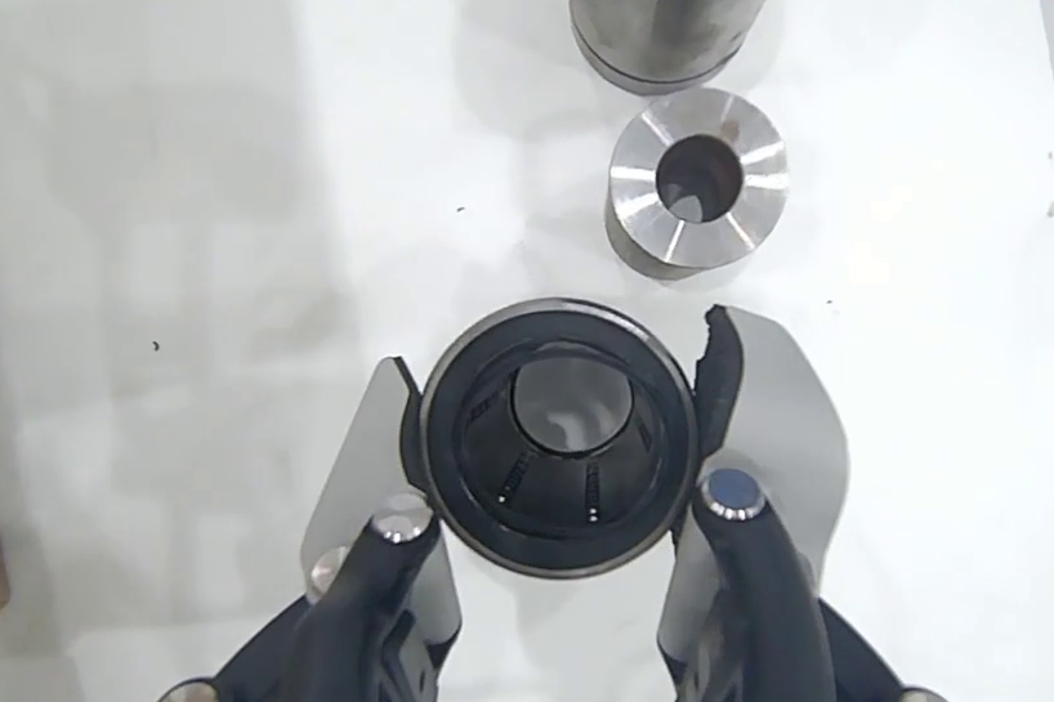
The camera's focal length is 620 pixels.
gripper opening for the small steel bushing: 38mm
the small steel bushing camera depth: 135mm
